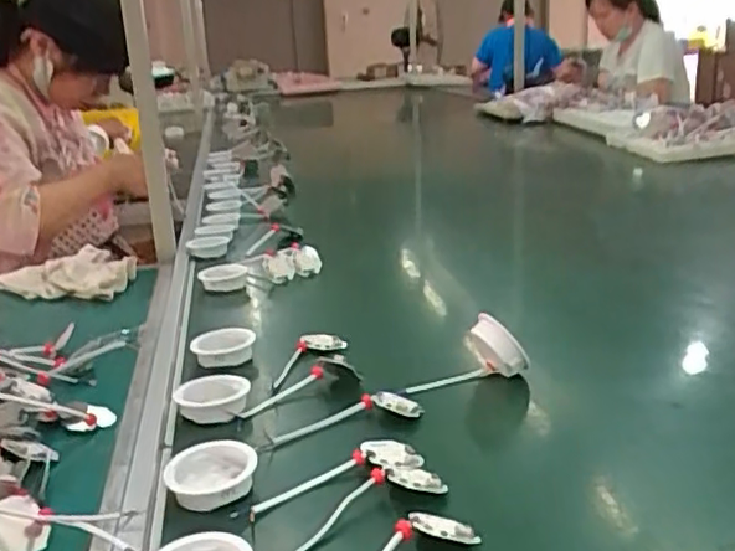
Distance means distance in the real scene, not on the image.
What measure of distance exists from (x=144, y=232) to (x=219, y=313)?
60.0 centimetres

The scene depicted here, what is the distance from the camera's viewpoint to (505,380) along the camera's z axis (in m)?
0.825

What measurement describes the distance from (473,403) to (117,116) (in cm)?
171.5

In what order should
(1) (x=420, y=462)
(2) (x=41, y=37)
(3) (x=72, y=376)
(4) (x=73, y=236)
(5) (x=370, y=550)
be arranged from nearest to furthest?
(5) (x=370, y=550)
(1) (x=420, y=462)
(3) (x=72, y=376)
(2) (x=41, y=37)
(4) (x=73, y=236)

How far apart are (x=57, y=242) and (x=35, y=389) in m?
0.593

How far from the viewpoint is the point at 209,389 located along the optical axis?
0.757 meters

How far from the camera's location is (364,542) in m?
0.556

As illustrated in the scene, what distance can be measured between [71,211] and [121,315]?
36.6 centimetres

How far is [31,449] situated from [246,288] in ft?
1.549

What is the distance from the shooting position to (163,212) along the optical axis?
1.267 metres

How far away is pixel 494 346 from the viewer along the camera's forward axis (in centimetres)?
80.7

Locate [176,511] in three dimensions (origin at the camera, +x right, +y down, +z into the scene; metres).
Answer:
(-0.147, 0.183, 0.596)

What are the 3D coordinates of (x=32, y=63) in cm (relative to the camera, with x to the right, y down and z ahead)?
(-55.1, -34.8, 126.7)

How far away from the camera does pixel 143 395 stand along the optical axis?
82.3 cm

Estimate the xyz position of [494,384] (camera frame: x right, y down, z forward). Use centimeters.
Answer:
(13.6, 11.6, 82.6)

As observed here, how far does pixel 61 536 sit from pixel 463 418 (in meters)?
0.376

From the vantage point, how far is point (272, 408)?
757mm

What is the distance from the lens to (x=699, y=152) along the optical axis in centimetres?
247.0

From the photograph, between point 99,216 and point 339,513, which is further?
point 99,216

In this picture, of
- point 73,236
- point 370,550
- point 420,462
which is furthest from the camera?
point 73,236

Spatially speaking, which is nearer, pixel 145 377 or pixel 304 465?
pixel 304 465

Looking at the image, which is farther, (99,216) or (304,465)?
(99,216)

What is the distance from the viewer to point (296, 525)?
57.2 cm
